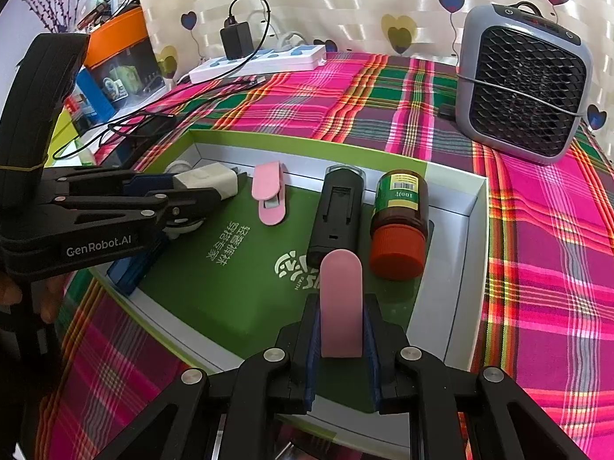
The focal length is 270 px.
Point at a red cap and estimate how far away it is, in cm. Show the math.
Pixel: (397, 253)
Edge pixels: (370, 251), (425, 253)
Size in the image = sqrt((425 - 370)^2 + (253 - 251)^2) = 55 px
True size ≈ 2.6 cm
Depth = focal length * true size / size in the image = 270 * 2.6 / 55 = 12.8 cm
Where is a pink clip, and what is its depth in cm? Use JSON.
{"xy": [341, 304], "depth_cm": 10.8}
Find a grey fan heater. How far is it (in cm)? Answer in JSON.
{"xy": [523, 80], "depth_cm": 14.8}
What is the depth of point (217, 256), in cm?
16.0
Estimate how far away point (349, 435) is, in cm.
9.5
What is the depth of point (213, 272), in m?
0.15
